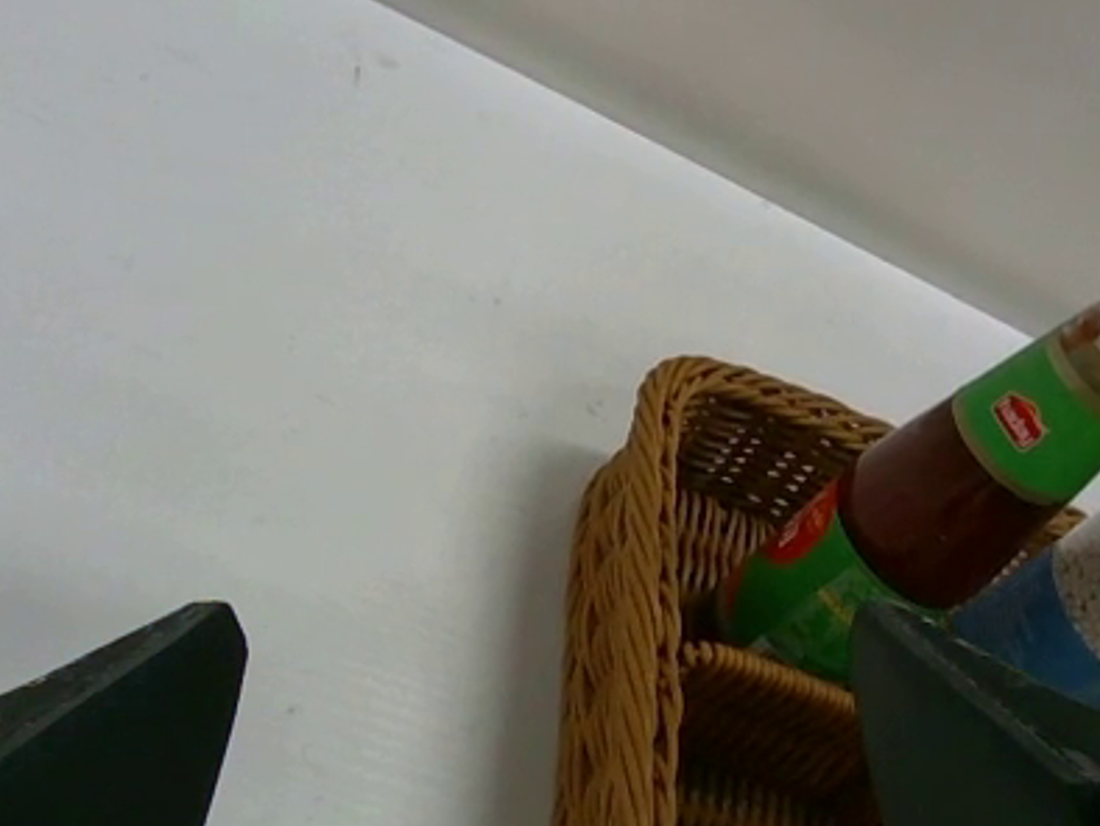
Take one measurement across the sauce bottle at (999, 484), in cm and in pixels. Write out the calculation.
True size ≈ 4.3 cm
Edge pixels: (930, 408), (1038, 528)
Size in pixels = sqrt((1038 - 930)^2 + (528 - 408)^2) = 161 px
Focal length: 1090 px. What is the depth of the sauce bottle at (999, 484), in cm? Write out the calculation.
Distance = focal length * true size / size in pixels = 1090 * 4.3 / 161 = 29.1 cm
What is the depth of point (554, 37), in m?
0.565
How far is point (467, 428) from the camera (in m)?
0.393
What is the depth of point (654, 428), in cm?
34.3
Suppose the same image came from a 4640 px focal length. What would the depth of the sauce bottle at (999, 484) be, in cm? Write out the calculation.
Distance = focal length * true size / size in pixels = 4640 * 4.3 / 161 = 123.9 cm
